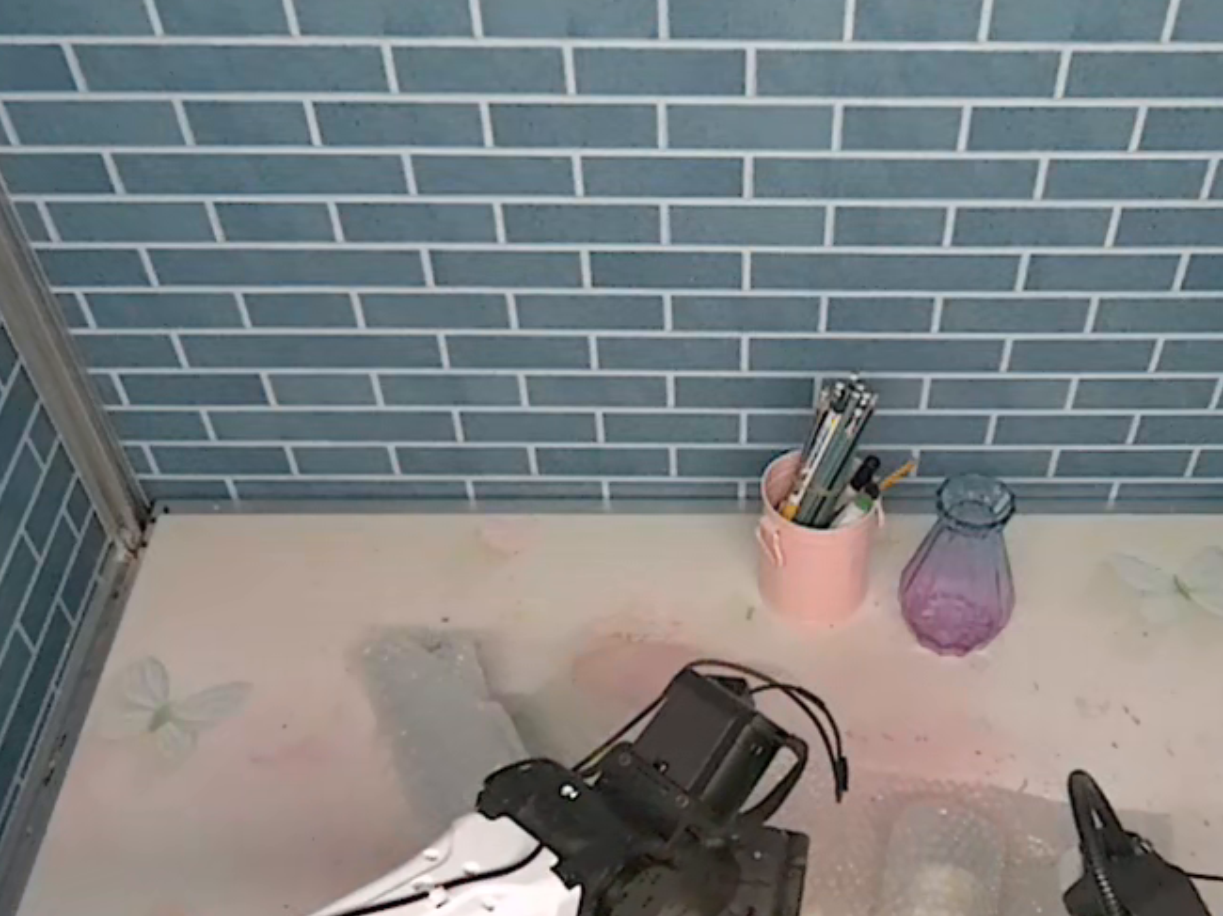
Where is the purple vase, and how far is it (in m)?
(960, 576), 1.073 m
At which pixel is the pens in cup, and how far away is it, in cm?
(836, 480), 110.1 cm
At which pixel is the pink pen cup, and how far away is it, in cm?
(813, 572), 112.3 cm
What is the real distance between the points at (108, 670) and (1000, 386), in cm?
77.5
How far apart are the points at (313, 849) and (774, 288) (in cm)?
55.5
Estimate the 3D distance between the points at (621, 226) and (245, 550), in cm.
45.5
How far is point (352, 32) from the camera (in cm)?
93.3
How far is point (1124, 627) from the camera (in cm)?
116.1
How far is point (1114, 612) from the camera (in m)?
1.177
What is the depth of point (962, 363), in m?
1.152
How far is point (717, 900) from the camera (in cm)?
74.9
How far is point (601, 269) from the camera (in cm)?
108.9
